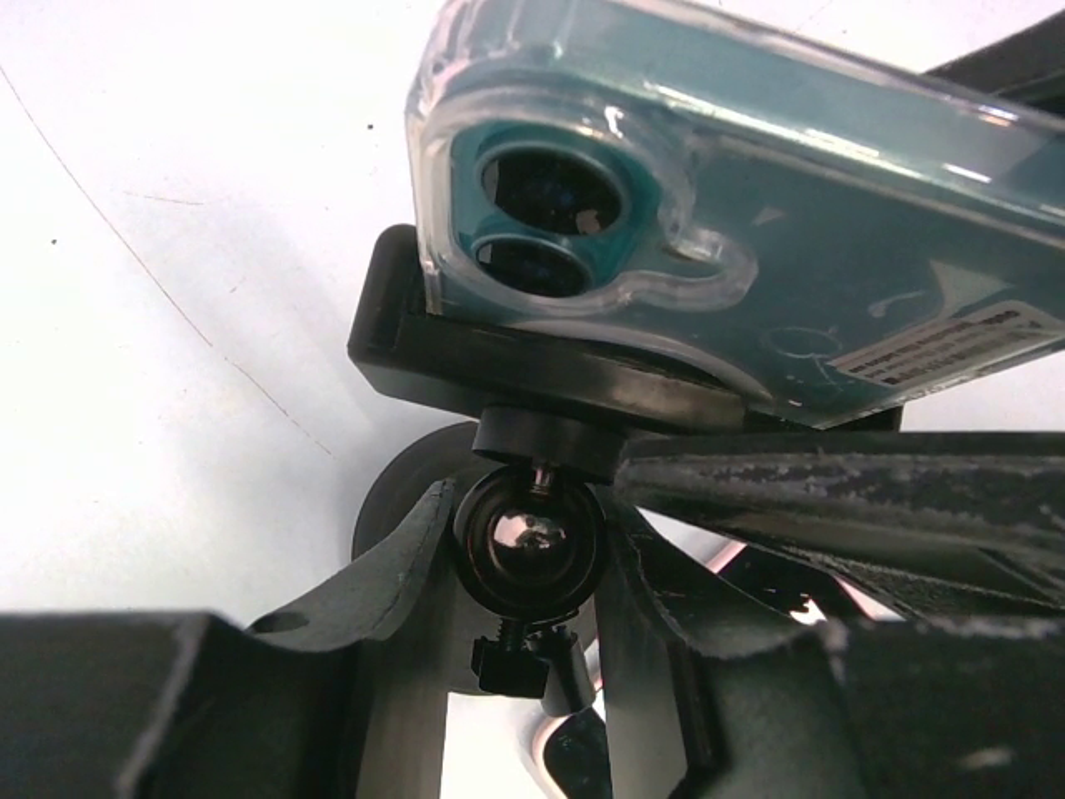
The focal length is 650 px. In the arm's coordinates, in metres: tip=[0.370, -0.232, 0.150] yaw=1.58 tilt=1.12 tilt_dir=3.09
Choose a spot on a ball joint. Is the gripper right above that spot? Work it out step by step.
Ball joint: pixel (530, 541)
Spot straight below the gripper: (530, 482)
Offset right in the image: about -0.005 m
Offset up in the image: about -0.015 m
Image right, in the arm's axes = (cos(yaw), sin(yaw)) = (cos(1.58), sin(1.58)) = (-0.009, 1.000)
Image up, in the arm's axes = (-sin(yaw), cos(yaw)) = (-1.000, -0.009)
Move = offset right * image right + offset up * image up = -0.005 * (-0.009, 1.000) + (-0.015) * (-1.000, -0.009) = (0.015, -0.005) m
New position = tip + move = (0.370, -0.232) + (0.015, -0.005) = (0.385, -0.237) m
Length of the move = sqrt(0.015^2 + (-0.005)^2) = 0.016 m
Lined up (within 0.02 m)? 0.016 < 0.02, so yes
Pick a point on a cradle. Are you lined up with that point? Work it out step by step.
Cradle: pixel (500, 357)
Spot straight below the gripper: (530, 482)
Offset right in the image: about -0.010 m
Offset up in the image: about 0.016 m
Image right, in the arm's axes = (cos(yaw), sin(yaw)) = (cos(1.58), sin(1.58)) = (-0.009, 1.000)
Image up, in the arm's axes = (-sin(yaw), cos(yaw)) = (-1.000, -0.009)
Move = offset right * image right + offset up * image up = -0.010 * (-0.009, 1.000) + 0.016 * (-1.000, -0.009) = (-0.016, -0.010) m
New position = tip + move = (0.370, -0.232) + (-0.016, -0.010) = (0.354, -0.242) m
Length of the move = sqrt((-0.016)^2 + (-0.010)^2) = 0.019 m
Lined up (within 0.02 m)? 0.019 < 0.02, so yes
